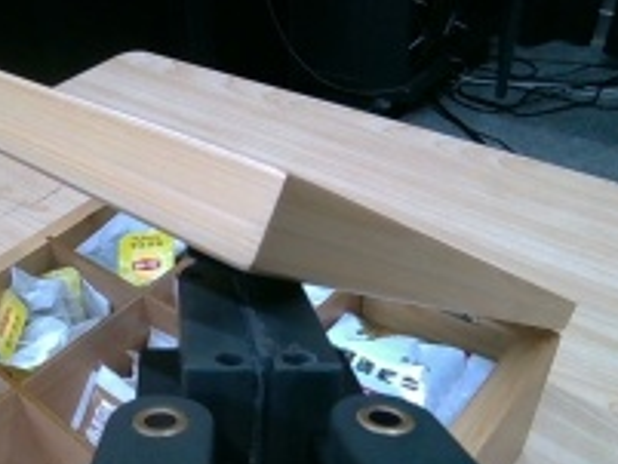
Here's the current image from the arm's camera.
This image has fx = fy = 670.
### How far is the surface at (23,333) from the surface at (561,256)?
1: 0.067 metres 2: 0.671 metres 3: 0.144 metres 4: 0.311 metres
4

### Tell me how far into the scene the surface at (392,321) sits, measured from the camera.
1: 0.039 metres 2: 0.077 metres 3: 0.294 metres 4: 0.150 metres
3

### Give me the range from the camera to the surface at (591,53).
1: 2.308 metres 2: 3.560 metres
1

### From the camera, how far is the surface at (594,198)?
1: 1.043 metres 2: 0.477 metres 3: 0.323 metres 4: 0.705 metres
2

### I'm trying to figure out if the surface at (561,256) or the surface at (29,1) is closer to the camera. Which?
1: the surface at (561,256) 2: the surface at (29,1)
1

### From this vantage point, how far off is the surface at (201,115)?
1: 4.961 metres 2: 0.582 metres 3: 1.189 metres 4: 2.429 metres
2

